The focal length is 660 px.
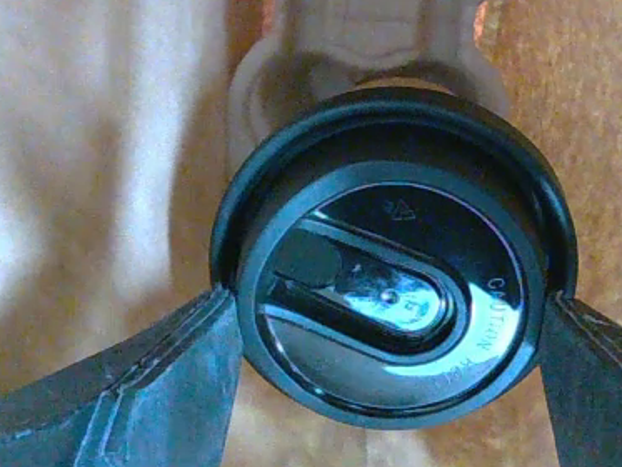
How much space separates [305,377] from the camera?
108 mm

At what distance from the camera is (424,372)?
4.04 inches

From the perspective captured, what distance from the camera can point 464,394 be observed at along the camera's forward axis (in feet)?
0.335

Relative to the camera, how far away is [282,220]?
0.102 metres

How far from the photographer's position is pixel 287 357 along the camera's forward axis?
107 millimetres

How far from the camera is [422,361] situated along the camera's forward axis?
102 mm

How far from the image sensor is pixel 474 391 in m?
0.102
